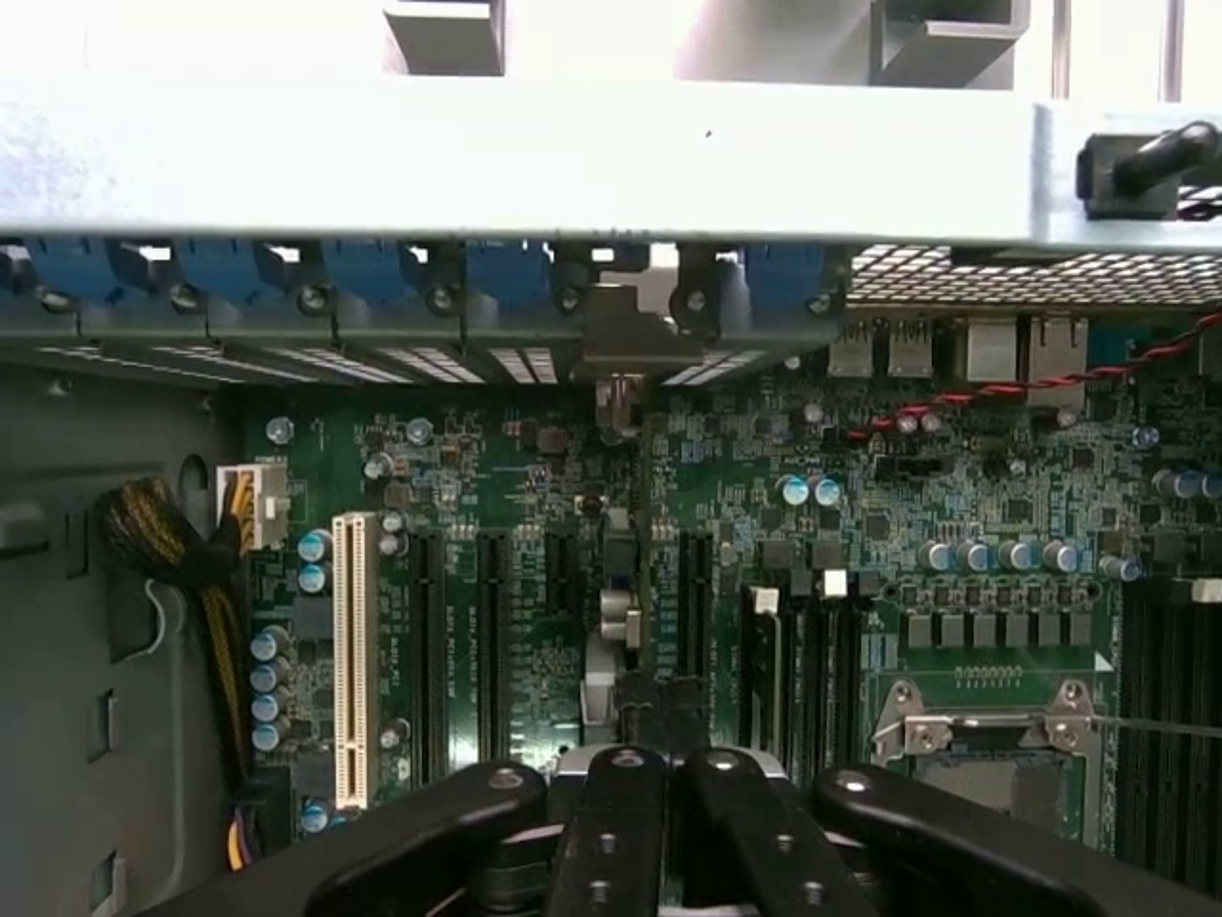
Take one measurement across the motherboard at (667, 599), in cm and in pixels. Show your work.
True size ≈ 27.2 cm
Endpoints: (251, 592), (1123, 608)
Size in the image = √((1123 - 251)² + (608 - 592)²) = 872 px
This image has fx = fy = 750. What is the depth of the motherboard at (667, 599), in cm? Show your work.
Distance from the camera = focal length × true size / size in the image = 750 × 27.2 / 872 = 23.4 cm
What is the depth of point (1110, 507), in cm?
23.6
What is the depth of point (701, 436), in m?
0.229
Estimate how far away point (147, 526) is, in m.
0.157
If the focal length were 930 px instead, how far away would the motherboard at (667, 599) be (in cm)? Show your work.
Distance from the camera = focal length × true size / size in the image = 930 × 27.2 / 872 = 29.0 cm
